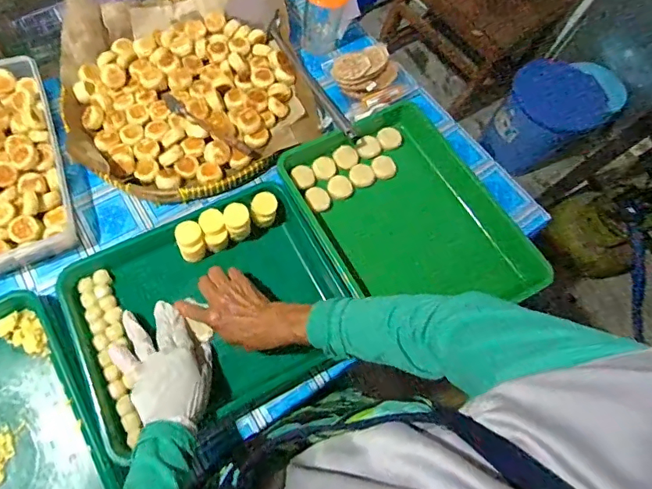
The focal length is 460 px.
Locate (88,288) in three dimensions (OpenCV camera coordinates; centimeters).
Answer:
(-33.8, 6.1, 62.8)

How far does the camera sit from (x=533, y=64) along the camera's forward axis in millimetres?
1554

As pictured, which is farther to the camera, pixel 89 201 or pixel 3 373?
pixel 89 201

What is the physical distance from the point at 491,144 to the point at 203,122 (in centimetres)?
130.7

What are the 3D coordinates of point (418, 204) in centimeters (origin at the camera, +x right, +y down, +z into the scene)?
(14.3, -7.0, 77.6)

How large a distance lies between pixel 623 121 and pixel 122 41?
1714mm

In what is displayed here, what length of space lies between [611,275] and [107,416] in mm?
1450

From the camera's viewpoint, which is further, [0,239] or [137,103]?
[137,103]

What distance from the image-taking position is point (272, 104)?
30.17 inches

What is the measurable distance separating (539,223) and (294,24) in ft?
1.94

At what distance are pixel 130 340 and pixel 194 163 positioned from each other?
285 millimetres

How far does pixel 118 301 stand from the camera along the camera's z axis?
2.097ft

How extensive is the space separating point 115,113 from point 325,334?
50.7 cm

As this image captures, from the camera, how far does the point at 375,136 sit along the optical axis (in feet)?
2.53

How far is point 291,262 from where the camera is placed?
70.5 centimetres

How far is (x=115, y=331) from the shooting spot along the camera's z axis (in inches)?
24.40

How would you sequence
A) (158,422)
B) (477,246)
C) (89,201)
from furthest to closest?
(477,246), (89,201), (158,422)

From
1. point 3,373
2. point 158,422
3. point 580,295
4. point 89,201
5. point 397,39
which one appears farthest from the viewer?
point 397,39

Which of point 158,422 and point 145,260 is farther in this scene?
point 145,260

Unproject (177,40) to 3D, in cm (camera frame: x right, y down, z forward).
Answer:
(-27.1, -37.4, 77.8)

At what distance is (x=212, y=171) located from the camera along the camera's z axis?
0.72 metres

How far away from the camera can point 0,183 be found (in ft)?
2.09

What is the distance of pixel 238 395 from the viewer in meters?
0.64
